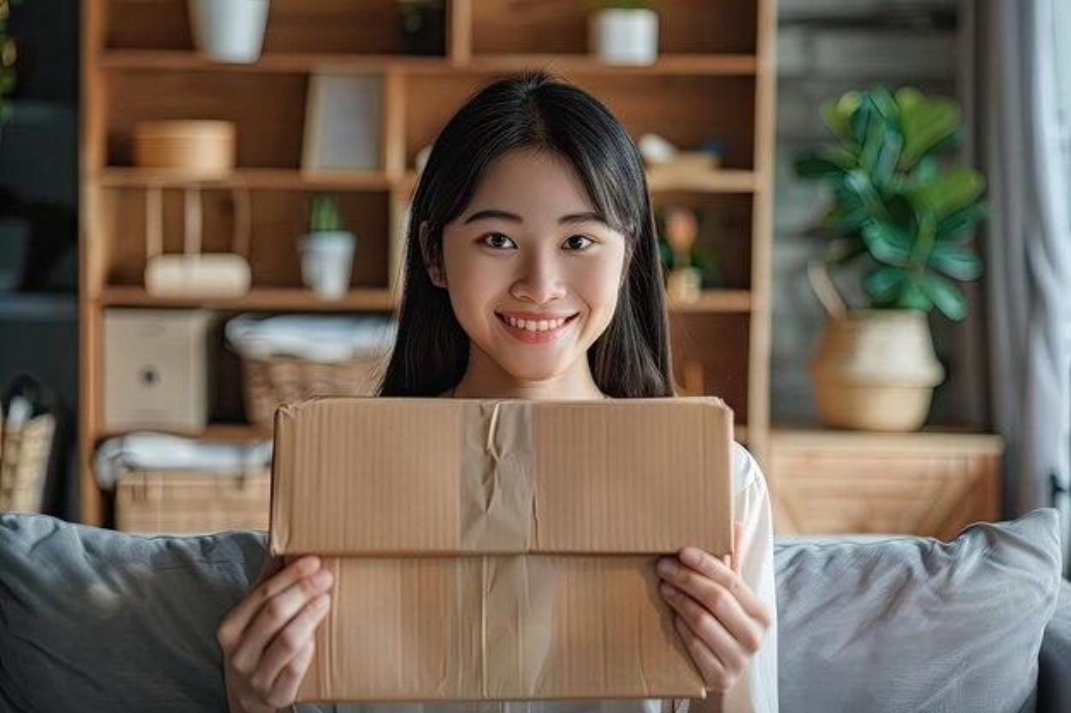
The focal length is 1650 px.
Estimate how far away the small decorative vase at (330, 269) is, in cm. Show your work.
Opposite edges: (327, 231), (327, 299)
Actual size: about 18.2 cm
Size in pixels = 299 - 231 = 68 px
Depth = focal length * actual size / size in pixels = 1650 * 18.2 / 68 = 441.6 cm
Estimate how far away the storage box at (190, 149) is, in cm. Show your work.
Opposite edges: (133, 145), (235, 147)
Actual size: about 27.0 cm
Size in pixels = sqrt((235 - 133)^2 + (147 - 145)^2) = 102 px
Depth = focal length * actual size / size in pixels = 1650 * 27.0 / 102 = 436.8 cm
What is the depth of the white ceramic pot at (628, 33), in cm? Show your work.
Opposite edges: (588, 36), (658, 36)
Actual size: about 17.9 cm
Size in pixels = 658 - 588 = 70 px
Depth = focal length * actual size / size in pixels = 1650 * 17.9 / 70 = 421.9 cm
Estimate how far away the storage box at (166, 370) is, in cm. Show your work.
Opposite edges: (159, 309), (159, 430)
Actual size: about 32.3 cm
Size in pixels = 430 - 309 = 121 px
Depth = focal length * actual size / size in pixels = 1650 * 32.3 / 121 = 440.5 cm
